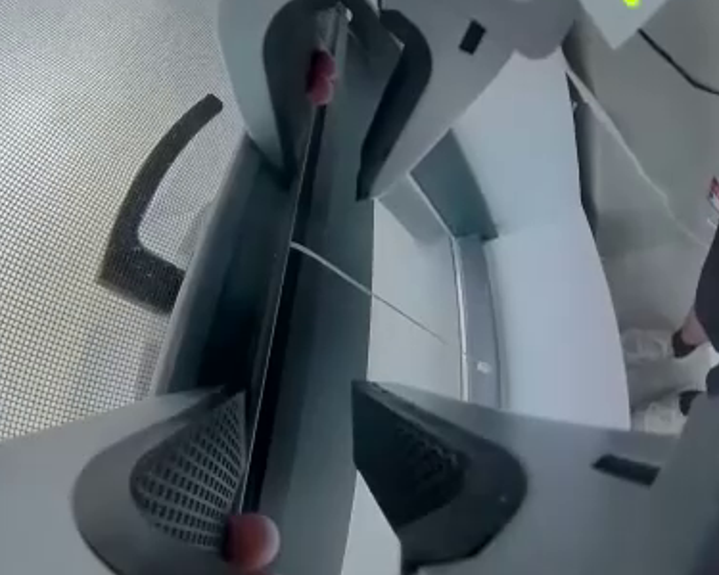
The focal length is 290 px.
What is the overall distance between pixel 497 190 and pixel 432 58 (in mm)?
698

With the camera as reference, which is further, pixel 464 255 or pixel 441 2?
pixel 464 255

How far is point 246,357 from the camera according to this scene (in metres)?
0.115

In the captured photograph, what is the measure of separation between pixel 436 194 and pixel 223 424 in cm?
71.1

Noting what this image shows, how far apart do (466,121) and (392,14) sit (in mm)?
541

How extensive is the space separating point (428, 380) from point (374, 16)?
0.641 metres

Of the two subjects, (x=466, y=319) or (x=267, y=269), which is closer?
(x=267, y=269)

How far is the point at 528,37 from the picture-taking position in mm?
75

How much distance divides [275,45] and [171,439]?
0.136 meters

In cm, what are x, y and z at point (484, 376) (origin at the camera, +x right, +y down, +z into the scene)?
(30.0, 21.4, 68.7)

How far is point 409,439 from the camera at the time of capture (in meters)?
0.088

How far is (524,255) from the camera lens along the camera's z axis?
0.797 metres

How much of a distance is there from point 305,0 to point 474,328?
0.764 m

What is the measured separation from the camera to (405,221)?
0.614 m

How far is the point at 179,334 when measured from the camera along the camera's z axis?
0.338 ft

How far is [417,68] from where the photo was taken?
9.3 cm

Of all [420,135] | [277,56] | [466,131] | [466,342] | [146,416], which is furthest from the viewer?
[466,342]

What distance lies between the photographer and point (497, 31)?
0.242 ft

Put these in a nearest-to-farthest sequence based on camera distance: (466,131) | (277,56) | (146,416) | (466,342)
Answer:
(146,416), (277,56), (466,131), (466,342)

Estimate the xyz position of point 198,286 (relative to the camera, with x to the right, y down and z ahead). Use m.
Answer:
(-0.067, 0.001, 0.109)

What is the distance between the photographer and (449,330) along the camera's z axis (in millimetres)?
721

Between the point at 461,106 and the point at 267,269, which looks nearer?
the point at 461,106

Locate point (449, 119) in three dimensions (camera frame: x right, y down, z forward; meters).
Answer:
(0.038, -0.066, 0.105)
